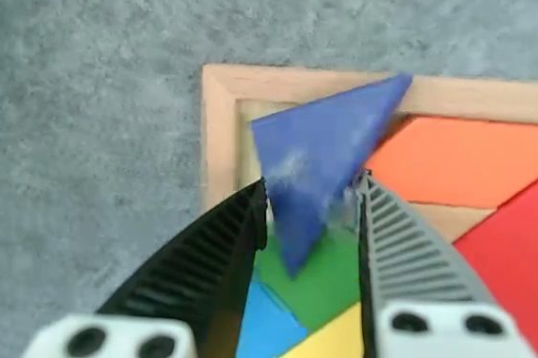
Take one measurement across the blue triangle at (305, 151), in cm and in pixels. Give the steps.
Actual span ≈ 3.4 cm
Opposite edges: (251, 122), (354, 178)
Span in the image = √((354 - 251)² + (178 - 122)²) = 117 px
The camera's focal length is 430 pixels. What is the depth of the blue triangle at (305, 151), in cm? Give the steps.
Depth = focal length × actual span / span in the image = 430 × 3.4 / 117 = 12.5 cm
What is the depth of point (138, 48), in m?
0.134
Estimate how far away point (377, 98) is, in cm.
11.2
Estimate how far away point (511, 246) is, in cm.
12.5
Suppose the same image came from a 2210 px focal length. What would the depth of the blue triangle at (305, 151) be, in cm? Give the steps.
Depth = focal length × actual span / span in the image = 2210 × 3.4 / 117 = 64.2 cm
